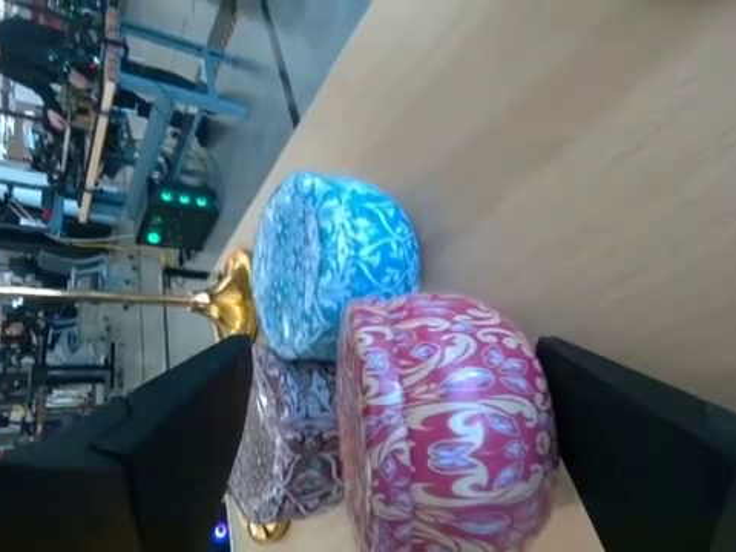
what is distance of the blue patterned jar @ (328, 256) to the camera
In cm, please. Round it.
~14 cm.
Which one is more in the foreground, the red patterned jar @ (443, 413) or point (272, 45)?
The red patterned jar @ (443, 413).
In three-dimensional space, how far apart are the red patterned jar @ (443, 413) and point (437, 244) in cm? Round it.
~8 cm.
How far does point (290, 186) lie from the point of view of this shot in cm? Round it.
~16 cm.
